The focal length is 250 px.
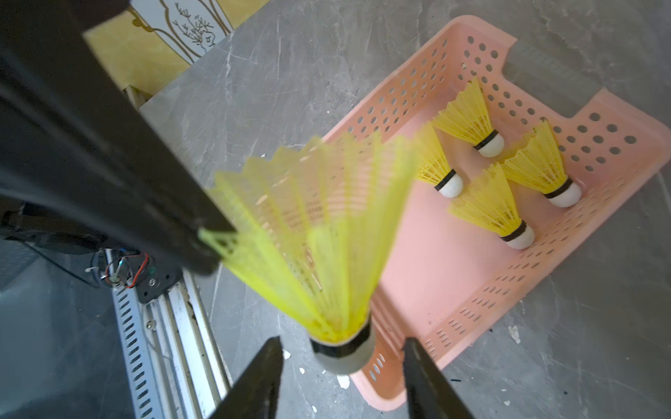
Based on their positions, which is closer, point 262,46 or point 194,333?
point 194,333

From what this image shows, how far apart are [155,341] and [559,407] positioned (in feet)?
1.535

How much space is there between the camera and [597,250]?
244 mm

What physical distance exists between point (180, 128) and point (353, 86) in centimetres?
32.2

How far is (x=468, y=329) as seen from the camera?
0.196 m

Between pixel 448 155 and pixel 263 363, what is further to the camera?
pixel 448 155

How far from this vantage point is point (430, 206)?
296 millimetres

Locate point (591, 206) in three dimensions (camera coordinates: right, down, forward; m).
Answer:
(0.215, -0.003, 0.208)

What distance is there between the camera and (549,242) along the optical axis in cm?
22.4

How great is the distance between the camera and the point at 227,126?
0.428 meters

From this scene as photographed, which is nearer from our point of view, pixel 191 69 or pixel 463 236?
pixel 463 236

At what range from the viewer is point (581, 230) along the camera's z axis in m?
0.185

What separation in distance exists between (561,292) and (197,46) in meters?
0.692

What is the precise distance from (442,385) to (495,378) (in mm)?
235

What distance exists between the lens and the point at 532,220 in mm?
264

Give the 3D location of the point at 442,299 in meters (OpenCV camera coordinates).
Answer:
(0.115, 0.090, 0.268)

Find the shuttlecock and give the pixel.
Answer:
[320, 235]

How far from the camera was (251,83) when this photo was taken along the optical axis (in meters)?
0.438
